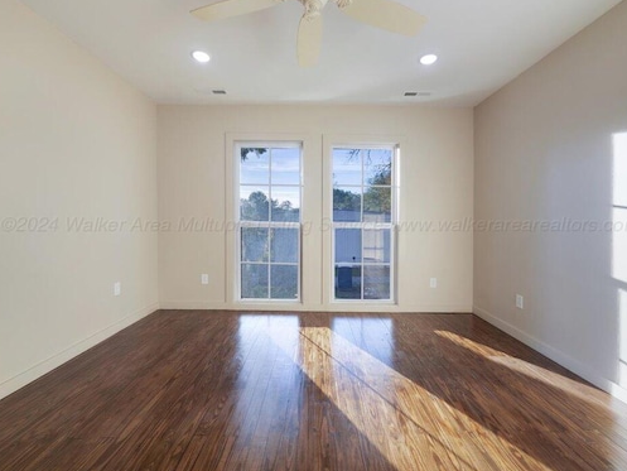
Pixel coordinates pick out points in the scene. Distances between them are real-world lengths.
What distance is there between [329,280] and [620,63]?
10.1 feet

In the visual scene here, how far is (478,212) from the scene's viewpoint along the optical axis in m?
3.59

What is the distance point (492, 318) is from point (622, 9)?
109 inches

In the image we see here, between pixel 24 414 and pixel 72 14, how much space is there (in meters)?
2.56

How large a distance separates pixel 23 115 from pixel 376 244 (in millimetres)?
3406

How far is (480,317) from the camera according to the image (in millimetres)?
3568

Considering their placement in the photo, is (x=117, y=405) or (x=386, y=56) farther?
(x=386, y=56)

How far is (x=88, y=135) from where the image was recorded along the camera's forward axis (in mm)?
2661

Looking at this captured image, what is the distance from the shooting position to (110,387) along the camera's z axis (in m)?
2.14

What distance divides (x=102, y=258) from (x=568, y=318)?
396 centimetres

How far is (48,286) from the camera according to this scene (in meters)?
2.31

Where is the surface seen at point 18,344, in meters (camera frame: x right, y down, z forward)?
(-1.95, 0.71, 2.09)

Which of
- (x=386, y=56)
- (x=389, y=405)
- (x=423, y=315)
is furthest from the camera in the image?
(x=423, y=315)

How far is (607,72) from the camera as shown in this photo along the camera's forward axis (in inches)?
77.6

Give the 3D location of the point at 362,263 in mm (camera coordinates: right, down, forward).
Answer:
(626, 343, 3883)

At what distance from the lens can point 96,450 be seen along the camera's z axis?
5.18ft

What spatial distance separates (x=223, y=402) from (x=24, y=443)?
0.97 meters

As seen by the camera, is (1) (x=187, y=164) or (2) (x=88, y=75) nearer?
(2) (x=88, y=75)

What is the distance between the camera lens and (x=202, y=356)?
258 centimetres

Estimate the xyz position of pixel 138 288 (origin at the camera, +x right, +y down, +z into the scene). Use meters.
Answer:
(-1.92, 0.57, 3.44)

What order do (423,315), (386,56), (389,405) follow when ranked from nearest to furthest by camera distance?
(389,405) < (386,56) < (423,315)

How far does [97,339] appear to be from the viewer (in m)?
2.82

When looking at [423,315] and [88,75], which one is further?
[423,315]
